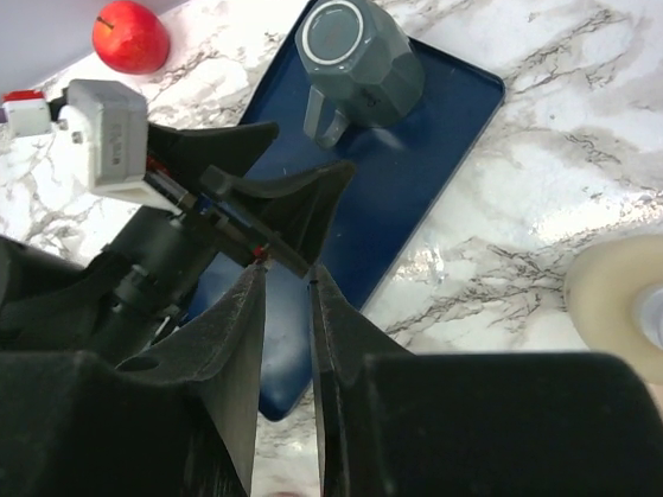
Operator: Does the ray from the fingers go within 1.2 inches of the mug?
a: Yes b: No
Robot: b
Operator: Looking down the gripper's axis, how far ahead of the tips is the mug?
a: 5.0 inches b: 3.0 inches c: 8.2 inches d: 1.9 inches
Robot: c
